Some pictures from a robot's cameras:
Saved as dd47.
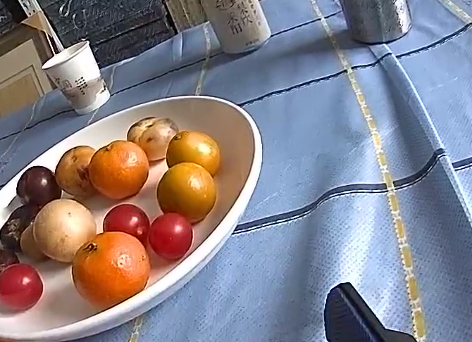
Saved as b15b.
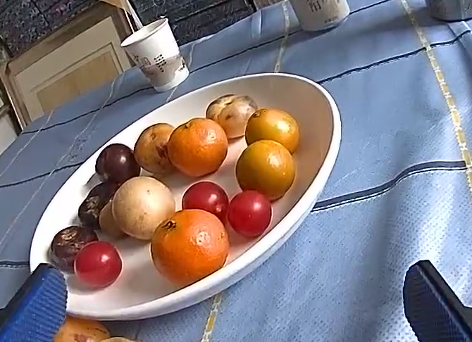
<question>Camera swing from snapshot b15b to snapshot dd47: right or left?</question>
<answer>right</answer>
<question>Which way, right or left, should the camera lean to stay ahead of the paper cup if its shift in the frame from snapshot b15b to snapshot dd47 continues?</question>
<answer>left</answer>
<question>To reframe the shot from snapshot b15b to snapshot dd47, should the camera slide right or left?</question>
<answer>right</answer>
